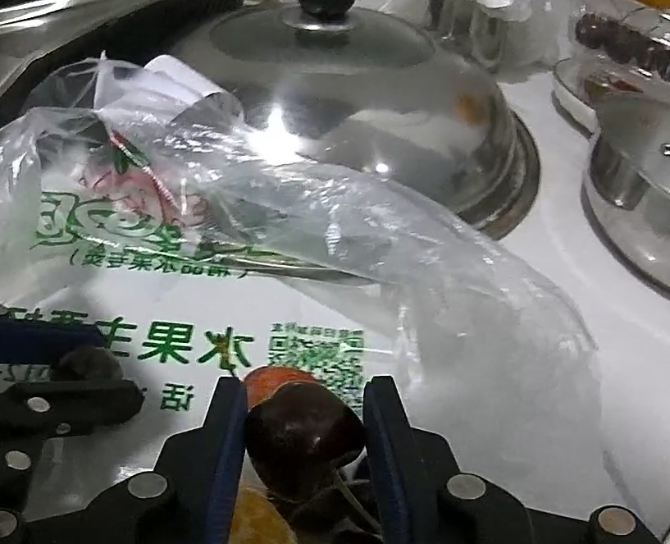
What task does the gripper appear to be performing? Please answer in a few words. Picking up a dark, round fruit
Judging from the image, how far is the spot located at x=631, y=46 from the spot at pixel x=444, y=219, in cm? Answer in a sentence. distance from the spot located at x=631, y=46 to the spot at pixel x=444, y=219 is roughly 29.9 cm
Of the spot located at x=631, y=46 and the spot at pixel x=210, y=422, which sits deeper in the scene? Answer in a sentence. Comparing the spot located at x=631, y=46 with the spot at pixel x=210, y=422, the object at greater depth is the spot located at x=631, y=46.
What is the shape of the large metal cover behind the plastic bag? It is a round dome.
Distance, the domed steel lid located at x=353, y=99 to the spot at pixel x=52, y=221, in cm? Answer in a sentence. The domed steel lid located at x=353, y=99 and the spot at pixel x=52, y=221 sit about 17.5 cm from each other.
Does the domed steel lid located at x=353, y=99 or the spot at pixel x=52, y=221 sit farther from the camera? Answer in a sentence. Measured from the camera, the farther of the domed steel lid located at x=353, y=99 and the spot at pixel x=52, y=221 is the domed steel lid located at x=353, y=99.
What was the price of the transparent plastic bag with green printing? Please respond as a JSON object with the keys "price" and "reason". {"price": null, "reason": "The price of the bag cannot be determined from the photo."}
